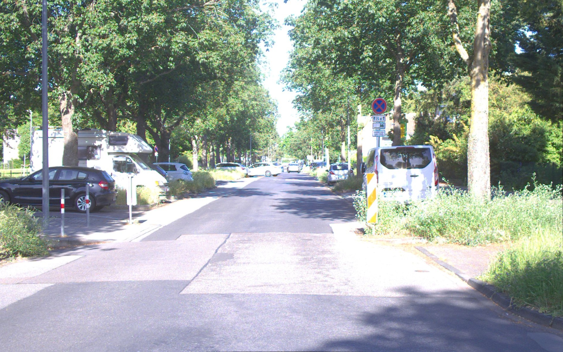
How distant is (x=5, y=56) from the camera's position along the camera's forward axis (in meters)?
33.3

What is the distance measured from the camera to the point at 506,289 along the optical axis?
457 inches

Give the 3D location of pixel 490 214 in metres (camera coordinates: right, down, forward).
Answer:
(3.92, 0.78, 18.68)

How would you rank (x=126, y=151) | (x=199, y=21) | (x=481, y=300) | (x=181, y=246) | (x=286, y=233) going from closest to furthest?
(x=481, y=300), (x=181, y=246), (x=286, y=233), (x=199, y=21), (x=126, y=151)

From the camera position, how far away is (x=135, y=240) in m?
20.5

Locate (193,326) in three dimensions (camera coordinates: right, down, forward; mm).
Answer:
(-811, 1439, 9475)

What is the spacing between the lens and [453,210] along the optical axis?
61.1 ft

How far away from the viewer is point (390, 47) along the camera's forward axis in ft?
116

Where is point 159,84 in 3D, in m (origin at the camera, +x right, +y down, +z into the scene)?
(-5.66, -4.10, 47.27)

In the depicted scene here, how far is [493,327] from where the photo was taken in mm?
9588

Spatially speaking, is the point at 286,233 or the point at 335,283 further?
the point at 286,233

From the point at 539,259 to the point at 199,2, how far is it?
96.6ft

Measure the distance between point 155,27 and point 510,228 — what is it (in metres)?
16.2

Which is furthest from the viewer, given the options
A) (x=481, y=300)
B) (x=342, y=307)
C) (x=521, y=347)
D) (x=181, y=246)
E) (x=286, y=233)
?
(x=286, y=233)

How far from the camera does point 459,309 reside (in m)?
10.8

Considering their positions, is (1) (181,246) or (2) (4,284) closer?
(2) (4,284)

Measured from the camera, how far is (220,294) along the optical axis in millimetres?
11767

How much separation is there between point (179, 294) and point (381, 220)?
9.31 m

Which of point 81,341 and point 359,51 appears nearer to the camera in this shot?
point 81,341

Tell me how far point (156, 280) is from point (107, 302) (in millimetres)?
2105

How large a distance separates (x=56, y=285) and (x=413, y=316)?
16.2 ft

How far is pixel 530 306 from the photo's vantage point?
10.4 metres

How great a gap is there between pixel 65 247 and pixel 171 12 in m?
16.4
